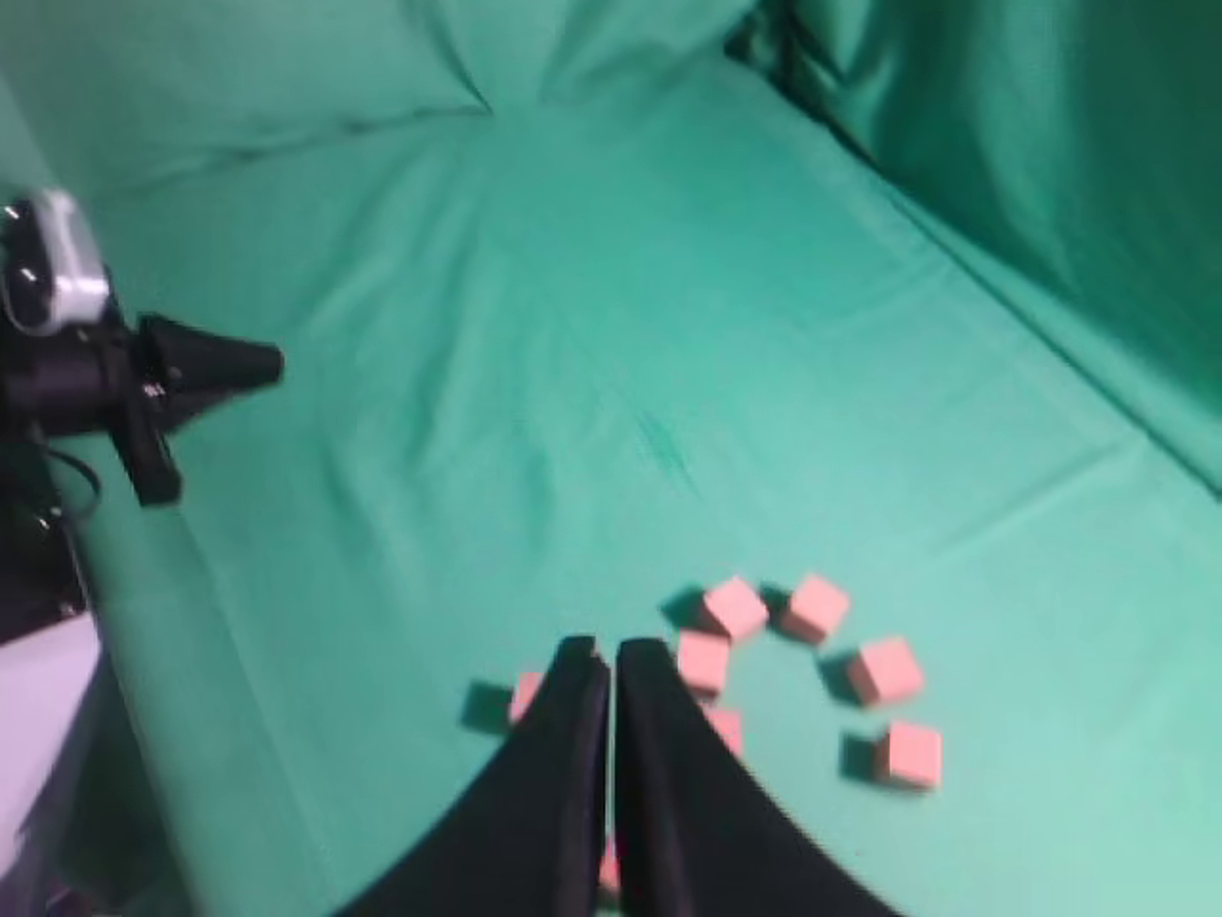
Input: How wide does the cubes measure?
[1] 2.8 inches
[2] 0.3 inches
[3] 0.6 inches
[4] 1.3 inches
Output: 4
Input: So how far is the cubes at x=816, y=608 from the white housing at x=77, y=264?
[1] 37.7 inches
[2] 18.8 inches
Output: 2
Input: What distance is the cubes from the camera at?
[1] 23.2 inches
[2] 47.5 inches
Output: 1
